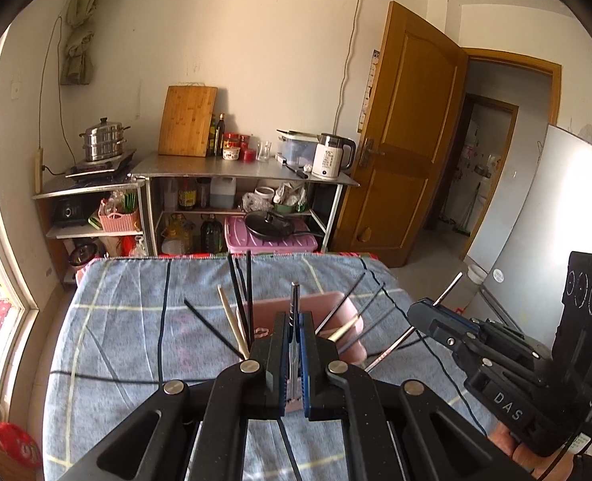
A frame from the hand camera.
Tell me the distance from the viewpoint to the spot at pixel [471, 220]. The depth is 326.8 centimetres.
Let me know the depth of the spot at pixel [272, 141]. That's 151.3 centimetres.
Which has more distance from the camera: the spot at pixel [375, 215] or the spot at pixel [190, 175]? My answer is the spot at pixel [375, 215].
Which one is more in the foreground, the spot at pixel [348, 375] or the spot at pixel [260, 50]? Looks like the spot at pixel [348, 375].
How far is the spot at pixel [171, 68] from me, looking through this camera? Around 106.0 centimetres.
In the actual world, the spot at pixel [260, 50] is how far from the spot at pixel [375, 215]? About 133.8 centimetres.
